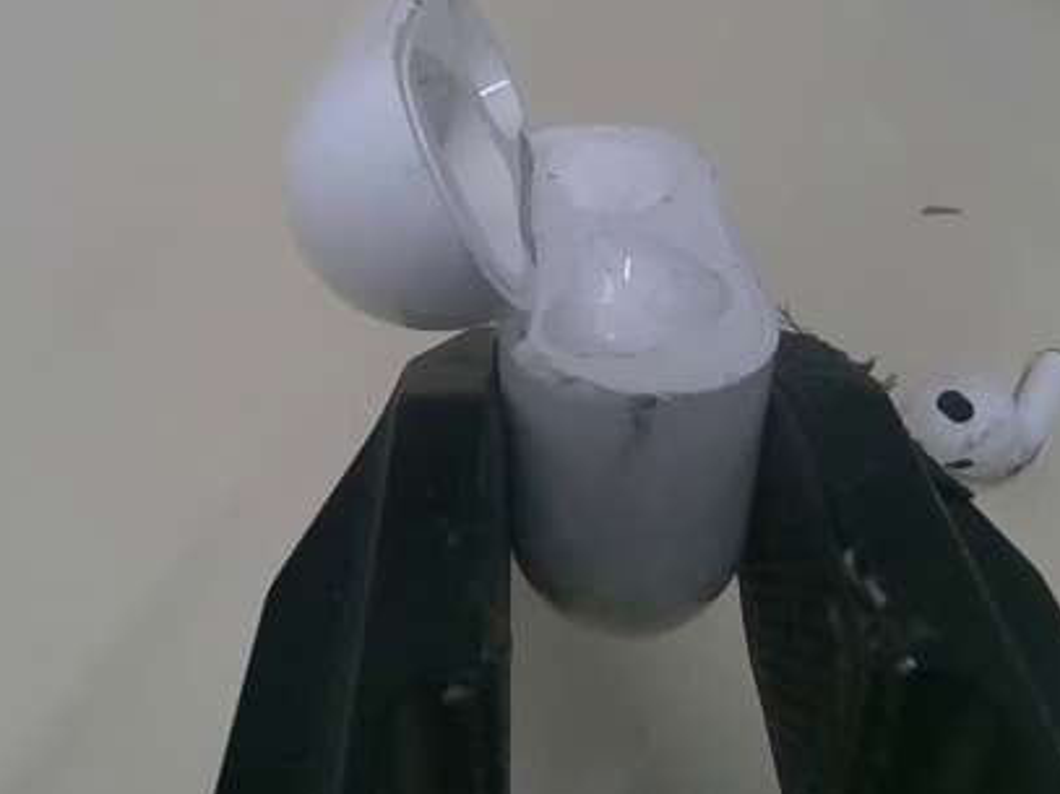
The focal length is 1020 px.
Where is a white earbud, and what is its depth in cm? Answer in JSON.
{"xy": [980, 430], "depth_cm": 16.9}
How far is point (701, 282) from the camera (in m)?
0.08
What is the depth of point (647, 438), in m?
0.07
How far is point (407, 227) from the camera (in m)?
0.07
